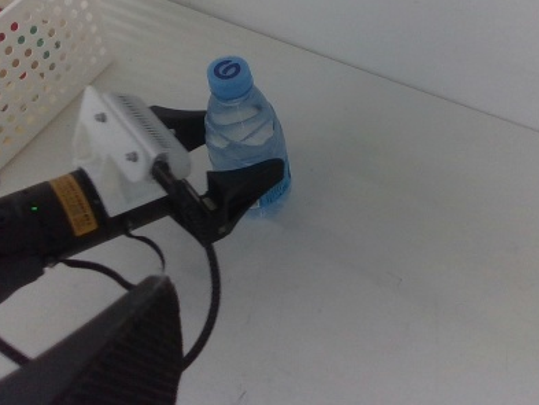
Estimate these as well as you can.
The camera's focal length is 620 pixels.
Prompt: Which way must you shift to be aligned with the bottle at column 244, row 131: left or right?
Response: left

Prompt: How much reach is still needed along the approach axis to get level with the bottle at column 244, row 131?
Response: about 351 mm

